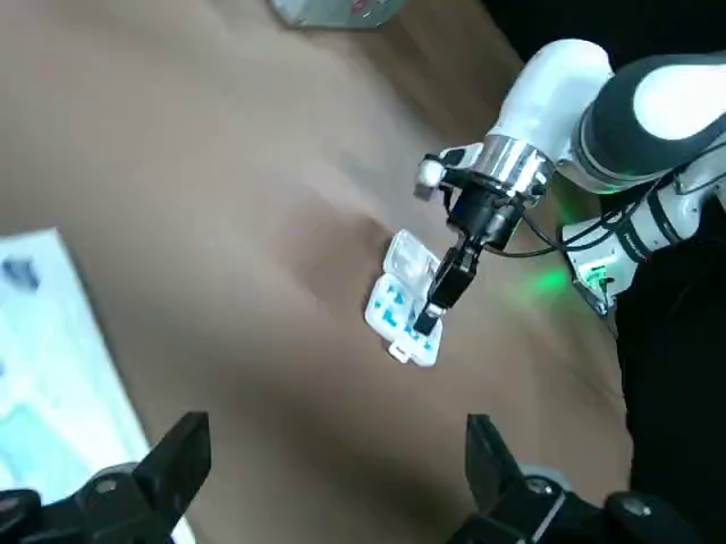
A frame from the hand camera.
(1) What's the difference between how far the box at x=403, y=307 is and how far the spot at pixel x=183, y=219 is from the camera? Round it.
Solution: 13cm
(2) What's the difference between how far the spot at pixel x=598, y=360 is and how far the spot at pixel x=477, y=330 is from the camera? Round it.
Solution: 25cm
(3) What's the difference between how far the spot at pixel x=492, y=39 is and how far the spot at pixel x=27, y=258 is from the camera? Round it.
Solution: 92cm
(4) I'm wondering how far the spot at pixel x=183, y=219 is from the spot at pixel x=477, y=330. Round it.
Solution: 43cm
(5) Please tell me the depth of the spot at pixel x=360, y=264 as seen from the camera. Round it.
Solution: 53cm
